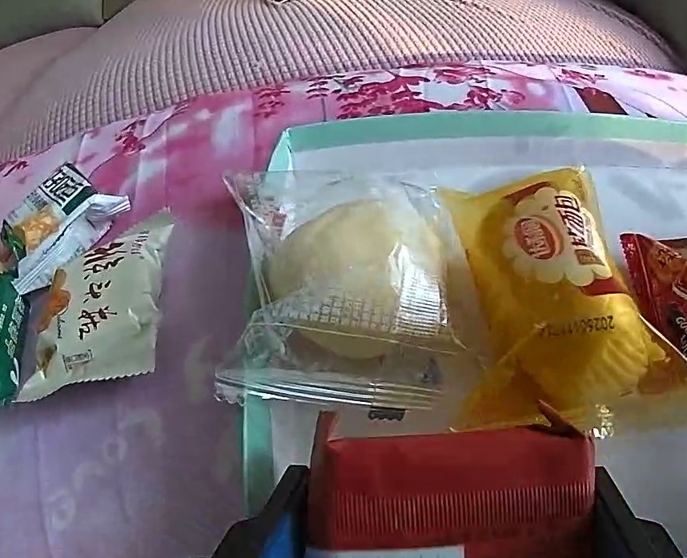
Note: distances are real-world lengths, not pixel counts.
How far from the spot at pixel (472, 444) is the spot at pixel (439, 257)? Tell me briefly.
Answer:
Around 63 millimetres.
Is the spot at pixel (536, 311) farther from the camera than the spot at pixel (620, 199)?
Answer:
No
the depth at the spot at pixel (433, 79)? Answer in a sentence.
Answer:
I'd say 300 millimetres.
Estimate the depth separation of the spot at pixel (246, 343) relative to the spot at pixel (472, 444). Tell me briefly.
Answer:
Approximately 41 millimetres.
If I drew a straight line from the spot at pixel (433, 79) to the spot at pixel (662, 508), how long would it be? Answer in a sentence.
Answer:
They're about 277 millimetres apart.
